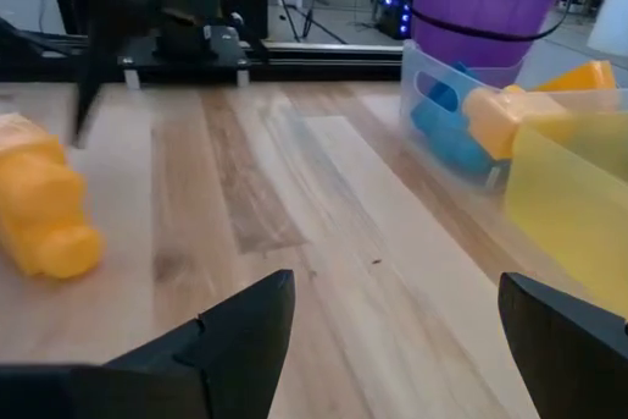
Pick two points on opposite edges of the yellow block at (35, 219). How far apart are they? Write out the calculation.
Physical span ≈ 7.5 cm
Edge pixels: (5, 115), (53, 279)
Span in the image = sqrt((53 - 5)^2 + (279 - 115)^2) = 171 px
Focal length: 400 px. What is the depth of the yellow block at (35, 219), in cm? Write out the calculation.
Distance = focal length * physical span / span in the image = 400 * 7.5 / 171 = 17.5 cm
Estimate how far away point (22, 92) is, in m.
0.35
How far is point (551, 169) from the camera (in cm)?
23.7
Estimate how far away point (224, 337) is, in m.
0.07
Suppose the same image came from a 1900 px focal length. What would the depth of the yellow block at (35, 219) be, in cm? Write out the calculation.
Distance = focal length * physical span / span in the image = 1900 * 7.5 / 171 = 83.3 cm
